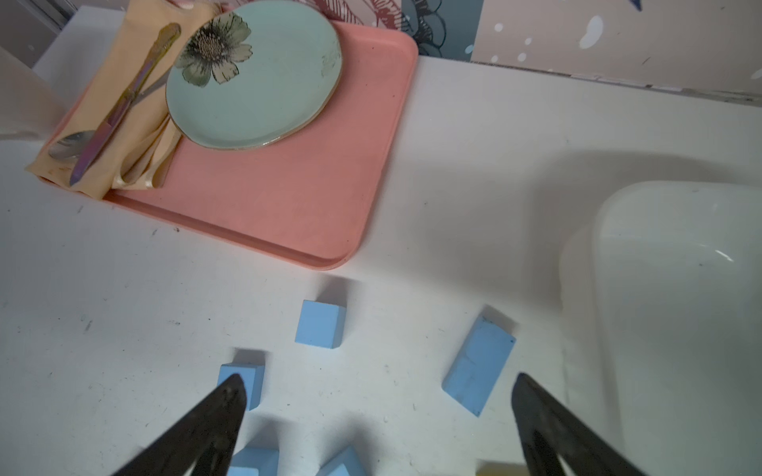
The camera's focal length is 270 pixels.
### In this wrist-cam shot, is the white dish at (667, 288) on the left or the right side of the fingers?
right

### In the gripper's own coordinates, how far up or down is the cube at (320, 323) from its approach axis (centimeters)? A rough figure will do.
down: 6 centimeters

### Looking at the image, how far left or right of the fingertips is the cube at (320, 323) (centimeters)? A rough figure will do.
left: 5 centimeters

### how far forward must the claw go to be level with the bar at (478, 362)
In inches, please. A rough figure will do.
3 inches

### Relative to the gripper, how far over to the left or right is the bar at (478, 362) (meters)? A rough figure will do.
right: 0.07 meters

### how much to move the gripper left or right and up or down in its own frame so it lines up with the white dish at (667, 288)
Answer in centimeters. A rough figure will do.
right: 23 centimeters / down: 4 centimeters

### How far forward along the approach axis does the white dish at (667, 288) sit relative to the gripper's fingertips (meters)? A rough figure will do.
0.11 meters

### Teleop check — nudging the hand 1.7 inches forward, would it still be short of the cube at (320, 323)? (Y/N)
Y

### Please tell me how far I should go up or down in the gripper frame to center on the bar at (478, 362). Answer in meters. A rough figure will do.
down: 0.08 meters

